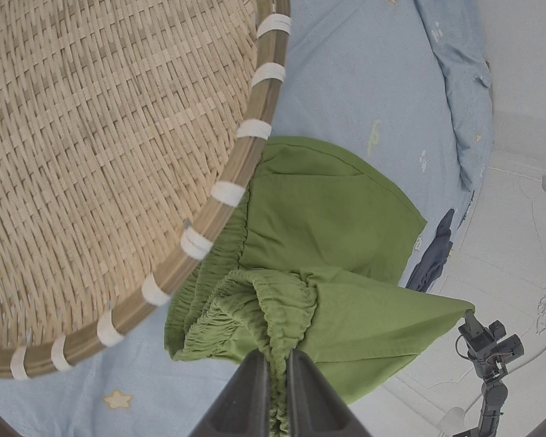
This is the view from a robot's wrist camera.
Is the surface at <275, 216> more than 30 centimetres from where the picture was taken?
No
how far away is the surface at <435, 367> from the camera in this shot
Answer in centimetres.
63 centimetres
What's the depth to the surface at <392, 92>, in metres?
0.26 metres
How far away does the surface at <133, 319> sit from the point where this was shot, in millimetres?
70 millimetres
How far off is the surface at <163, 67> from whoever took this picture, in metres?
0.11 metres
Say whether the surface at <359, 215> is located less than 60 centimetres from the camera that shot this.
Yes
